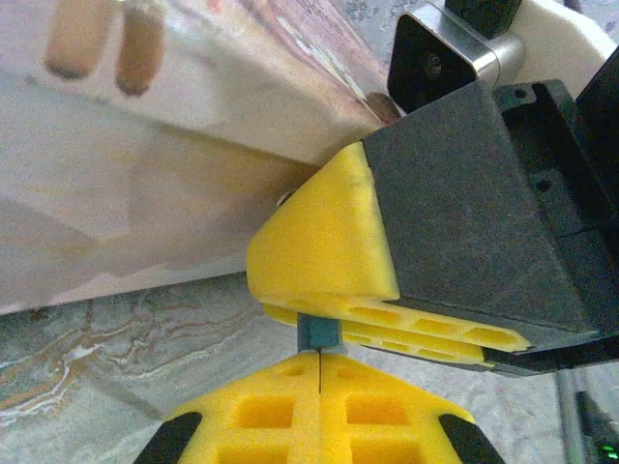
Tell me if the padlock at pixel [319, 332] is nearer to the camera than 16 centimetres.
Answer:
Yes
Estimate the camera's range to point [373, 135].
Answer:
8.2 centimetres
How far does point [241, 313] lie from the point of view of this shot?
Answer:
15.8 centimetres
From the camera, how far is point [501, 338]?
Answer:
7.5 centimetres
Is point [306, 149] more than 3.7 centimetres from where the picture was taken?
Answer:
Yes
